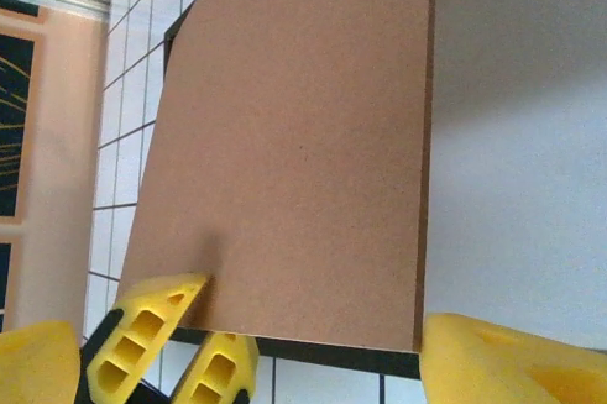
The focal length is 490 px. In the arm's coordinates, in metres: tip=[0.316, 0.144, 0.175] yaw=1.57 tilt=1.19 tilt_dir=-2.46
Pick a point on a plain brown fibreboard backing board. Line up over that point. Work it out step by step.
Plain brown fibreboard backing board: pixel (287, 178)
Going straight down, the gripper lands at: (365, 338)
Offset right in the picture: about -0.047 m
Offset up in the picture: about 0.053 m
Picture right, in the arm's axes = (cos(yaw), sin(yaw)) = (cos(1.57), sin(1.57)) = (0.001, 1.000)
Picture up, in the arm's axes = (-sin(yaw), cos(yaw)) = (-1.000, 0.001)
Move = offset right * picture right + offset up * picture up = -0.047 * (0.001, 1.000) + 0.053 * (-1.000, 0.001) = (-0.053, -0.047) m
New position = tip + move = (0.316, 0.144) + (-0.053, -0.047) = (0.263, 0.097) m
Distance to move = sqrt((-0.053)^2 + (-0.047)^2) = 0.071 m
Lined up already (within 0.02 m)? 0.071 >= 0.02, so no
